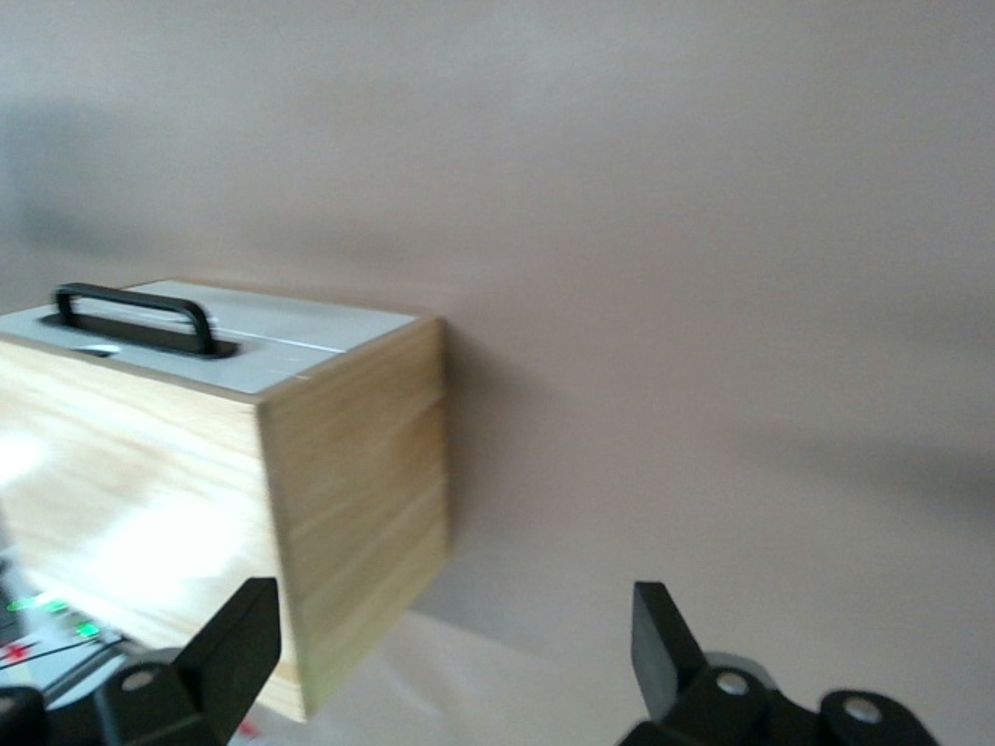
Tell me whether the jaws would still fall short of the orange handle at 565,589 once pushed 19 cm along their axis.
This image doesn't seem to have an orange handle in it.
how do i move the hand so it points straight at the handle at 131,320, left/right and up/down
left 28.2 cm, up 6.6 cm
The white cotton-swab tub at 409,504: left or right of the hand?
I can't tell, because I don't see any white cotton-swab tub.
